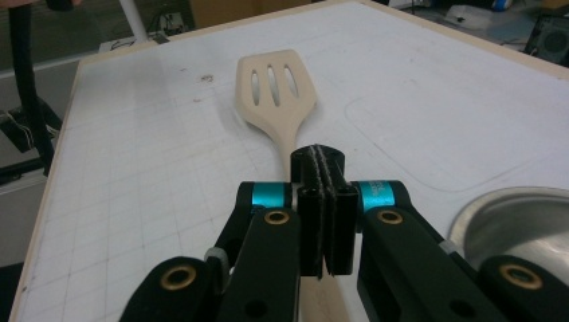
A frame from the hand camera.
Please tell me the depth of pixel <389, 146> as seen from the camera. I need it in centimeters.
~24.2 centimeters
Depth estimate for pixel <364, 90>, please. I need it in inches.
~12.3 inches
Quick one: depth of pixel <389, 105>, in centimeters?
~28.4 centimeters
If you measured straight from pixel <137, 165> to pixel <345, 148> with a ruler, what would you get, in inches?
~7.3 inches
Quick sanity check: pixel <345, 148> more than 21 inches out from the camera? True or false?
False
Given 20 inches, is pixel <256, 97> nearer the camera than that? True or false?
True
